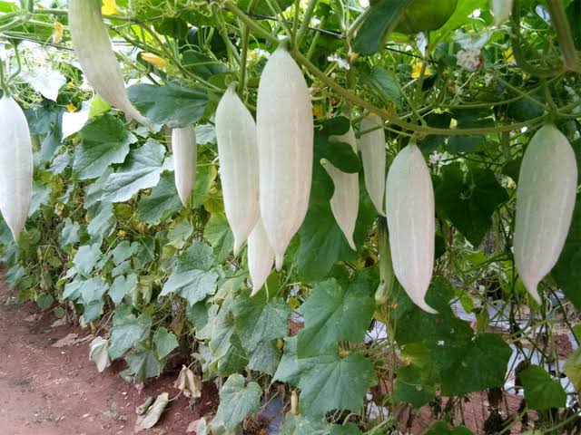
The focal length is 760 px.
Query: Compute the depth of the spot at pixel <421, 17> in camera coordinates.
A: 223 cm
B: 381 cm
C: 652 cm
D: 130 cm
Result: D: 130 cm
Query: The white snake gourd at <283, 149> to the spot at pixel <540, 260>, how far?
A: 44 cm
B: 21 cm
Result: A: 44 cm
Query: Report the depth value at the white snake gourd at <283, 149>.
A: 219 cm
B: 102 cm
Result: B: 102 cm
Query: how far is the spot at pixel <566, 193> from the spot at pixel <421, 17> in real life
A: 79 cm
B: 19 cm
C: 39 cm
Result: C: 39 cm
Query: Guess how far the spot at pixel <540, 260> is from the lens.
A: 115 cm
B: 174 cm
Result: A: 115 cm
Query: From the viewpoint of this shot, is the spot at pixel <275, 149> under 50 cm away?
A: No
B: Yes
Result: A: No
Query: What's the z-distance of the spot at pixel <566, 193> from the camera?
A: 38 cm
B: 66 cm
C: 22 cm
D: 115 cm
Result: D: 115 cm
